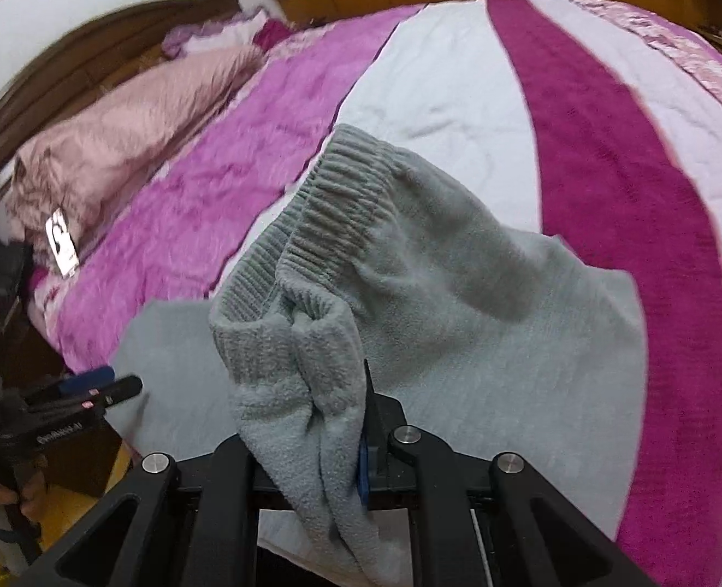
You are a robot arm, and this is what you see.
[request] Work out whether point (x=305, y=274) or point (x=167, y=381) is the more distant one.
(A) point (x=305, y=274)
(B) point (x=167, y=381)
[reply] (B)
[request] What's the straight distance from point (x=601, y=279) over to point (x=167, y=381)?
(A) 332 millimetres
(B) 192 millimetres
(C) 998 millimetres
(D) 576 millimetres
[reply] (A)
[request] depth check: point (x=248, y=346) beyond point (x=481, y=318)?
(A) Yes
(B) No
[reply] (B)
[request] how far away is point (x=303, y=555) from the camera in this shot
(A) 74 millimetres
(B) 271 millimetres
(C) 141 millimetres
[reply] (C)
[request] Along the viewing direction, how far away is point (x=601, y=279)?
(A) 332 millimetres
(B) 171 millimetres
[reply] (B)
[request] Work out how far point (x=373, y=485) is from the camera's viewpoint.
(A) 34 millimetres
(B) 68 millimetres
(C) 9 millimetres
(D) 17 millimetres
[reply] (B)
